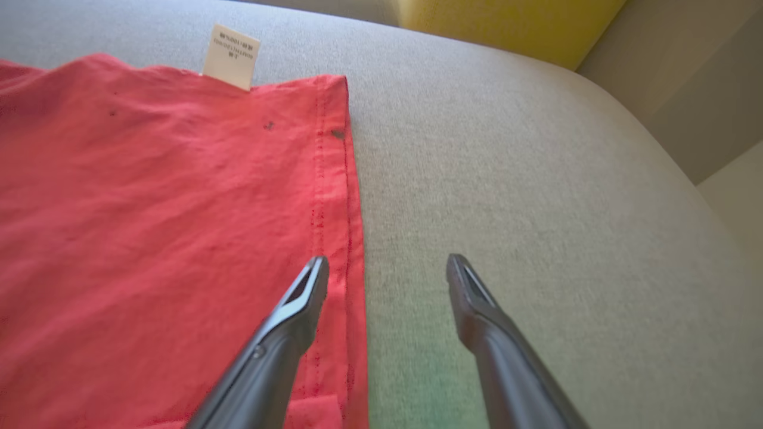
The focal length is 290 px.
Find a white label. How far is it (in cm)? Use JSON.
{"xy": [232, 56], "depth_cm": 16.5}
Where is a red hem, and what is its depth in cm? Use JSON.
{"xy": [334, 179], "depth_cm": 15.1}
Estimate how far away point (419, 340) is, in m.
0.131
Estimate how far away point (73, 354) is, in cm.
9.4
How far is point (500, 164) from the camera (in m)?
0.202
